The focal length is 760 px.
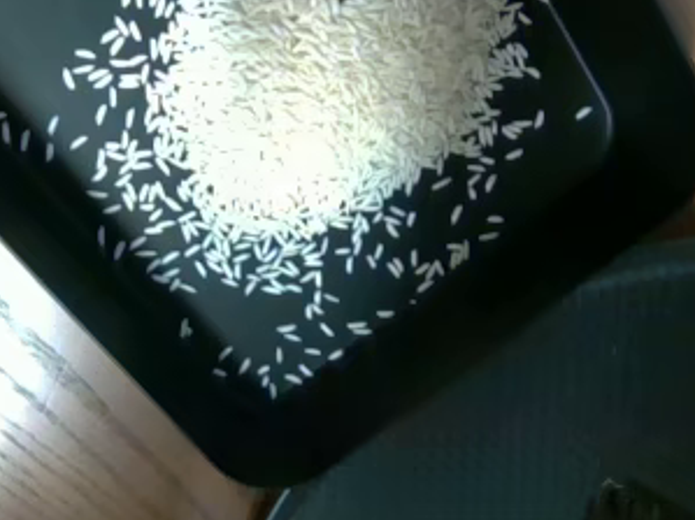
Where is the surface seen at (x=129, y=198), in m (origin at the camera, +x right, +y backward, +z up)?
(-0.072, -0.244, 0.020)

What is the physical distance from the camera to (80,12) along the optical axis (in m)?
0.223

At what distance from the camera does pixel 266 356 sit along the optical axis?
0.273m

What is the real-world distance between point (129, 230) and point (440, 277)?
112 millimetres

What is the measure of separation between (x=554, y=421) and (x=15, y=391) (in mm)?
206

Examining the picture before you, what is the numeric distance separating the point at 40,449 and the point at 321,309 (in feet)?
0.375

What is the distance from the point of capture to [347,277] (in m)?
0.271

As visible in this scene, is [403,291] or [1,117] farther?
[403,291]

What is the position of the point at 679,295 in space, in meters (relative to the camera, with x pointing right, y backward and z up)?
(0.127, -0.303, -0.014)

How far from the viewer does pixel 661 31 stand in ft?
0.814

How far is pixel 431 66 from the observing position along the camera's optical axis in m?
0.255

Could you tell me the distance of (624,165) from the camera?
278mm

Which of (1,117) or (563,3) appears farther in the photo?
(563,3)

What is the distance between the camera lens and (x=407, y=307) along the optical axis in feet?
0.920

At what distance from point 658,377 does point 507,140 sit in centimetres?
11.9

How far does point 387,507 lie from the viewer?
0.994 ft

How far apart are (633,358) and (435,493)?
94 mm

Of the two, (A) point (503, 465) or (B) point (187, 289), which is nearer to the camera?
(B) point (187, 289)

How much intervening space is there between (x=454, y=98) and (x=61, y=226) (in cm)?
13.8

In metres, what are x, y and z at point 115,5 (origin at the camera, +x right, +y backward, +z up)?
(-0.071, -0.225, 0.078)

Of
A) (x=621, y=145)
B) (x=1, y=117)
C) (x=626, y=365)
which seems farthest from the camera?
(x=626, y=365)

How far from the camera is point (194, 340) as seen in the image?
26.4 cm

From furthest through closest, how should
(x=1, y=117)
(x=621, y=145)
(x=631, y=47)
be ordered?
(x=621, y=145) > (x=631, y=47) > (x=1, y=117)
